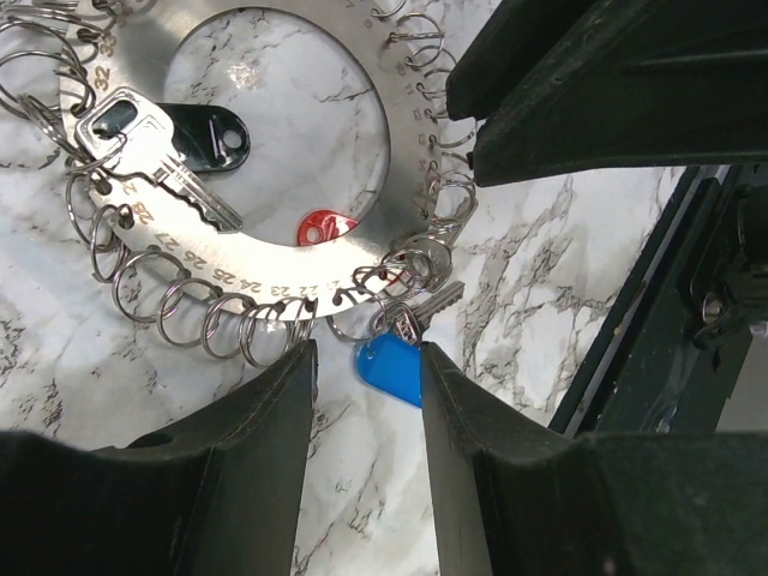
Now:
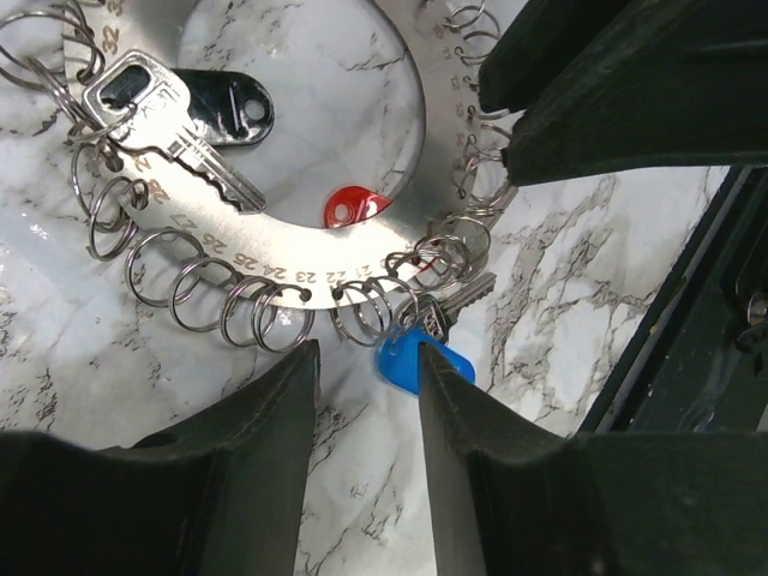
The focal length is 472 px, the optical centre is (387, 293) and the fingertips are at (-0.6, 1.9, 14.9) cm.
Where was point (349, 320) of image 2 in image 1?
[325, 329]
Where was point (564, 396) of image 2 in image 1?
[533, 394]
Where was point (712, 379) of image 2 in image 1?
[673, 376]
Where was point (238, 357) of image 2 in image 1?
[226, 365]
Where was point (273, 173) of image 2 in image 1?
[255, 196]
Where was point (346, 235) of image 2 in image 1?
[315, 253]
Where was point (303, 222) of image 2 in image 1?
[279, 241]
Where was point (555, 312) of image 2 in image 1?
[521, 316]
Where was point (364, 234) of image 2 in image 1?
[332, 251]
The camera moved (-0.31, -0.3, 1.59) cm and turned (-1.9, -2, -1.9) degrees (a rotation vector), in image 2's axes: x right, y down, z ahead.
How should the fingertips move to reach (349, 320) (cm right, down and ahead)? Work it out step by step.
Same point in image 1: (325, 329)
Lens distortion: small
With the camera's turn undone = (325, 329) rotated by (1.9, 2, 1.9) degrees = (341, 311)
Disparity in y = 311 − 320 = -9 px, too small to triangulate
Estimated depth ≈ 16.8 cm
Right of the camera = (x − centre x) × depth ÷ focal length = (349 − 387) × 16.8 ÷ 472 = -1.4 cm
Down from the camera = (y − centre y) × depth ÷ focal length = (320 − 293) × 16.8 ÷ 472 = 1.0 cm
Offset = (right, down, depth) − fingertips = (-1.4, 1.0, 16.8) − (-0.6, 1.9, 14.9) = (-0.8, -0.9, 1.9) cm
Between the fingers? no
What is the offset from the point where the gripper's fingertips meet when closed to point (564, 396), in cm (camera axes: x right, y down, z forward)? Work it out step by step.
Same point in image 1: (533, 394)
Lens distortion: small
With the camera's turn undone = (533, 394) rotated by (1.9, 2, 1.9) degrees = (547, 384)
Disparity in x = 547 − 564 = -17 px
Pixels from centre = 547 − 387 = 160 px
Depth = (focal length × move right − pixels from centre × move ahead) ÷ disparity = (472 × (-0.31) − 160 × 1.59) ÷ (-17) = (-146.32 − 254.4) ÷ (-17) = -400.72 ÷ (-17) = 23.6 cm
Right of the camera = (x − centre x) × depth ÷ focal length = (564 − 387) × 23.6 ÷ 472 = 8.8 cm
Down from the camera = (y − centre y) × depth ÷ focal length = (396 − 293) × 23.6 ÷ 472 = 5.2 cm
Offset = (right, down, depth) − fingertips = (8.8, 5.2, 23.6) − (-0.6, 1.9, 14.9) = (9.4, 3.3, 8.7) cm
Between the fingers? no
